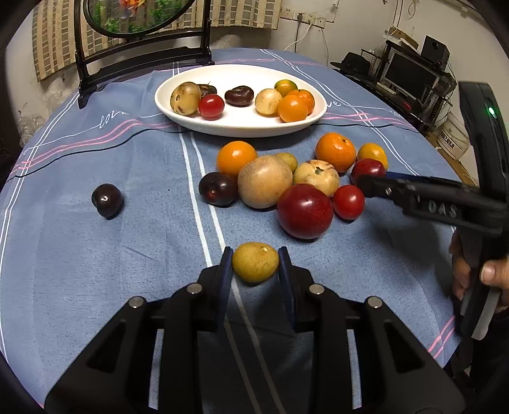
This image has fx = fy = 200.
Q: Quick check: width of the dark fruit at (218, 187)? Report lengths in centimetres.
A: 3.1
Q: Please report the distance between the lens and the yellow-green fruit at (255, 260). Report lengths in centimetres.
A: 10.5
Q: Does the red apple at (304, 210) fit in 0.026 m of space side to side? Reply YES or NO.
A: NO
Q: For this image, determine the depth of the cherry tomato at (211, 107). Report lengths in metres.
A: 0.210
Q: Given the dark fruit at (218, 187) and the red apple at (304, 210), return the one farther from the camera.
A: dark fruit
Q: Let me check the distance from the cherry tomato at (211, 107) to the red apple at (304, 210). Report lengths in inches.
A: 6.6
